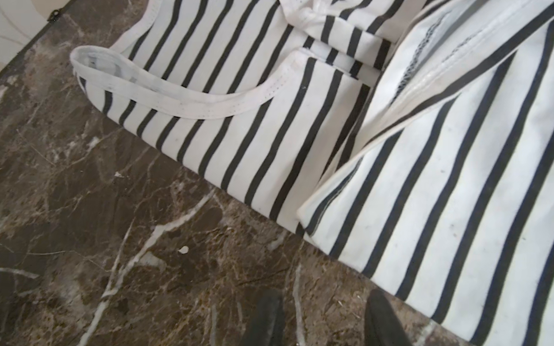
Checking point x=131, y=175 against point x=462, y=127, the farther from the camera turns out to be point x=131, y=175.
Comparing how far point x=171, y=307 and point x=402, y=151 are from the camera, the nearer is point x=402, y=151.
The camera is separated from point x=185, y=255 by 20.4 cm.
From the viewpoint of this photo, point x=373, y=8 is 17.7 cm away.
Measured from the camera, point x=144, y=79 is 21.8 cm away.
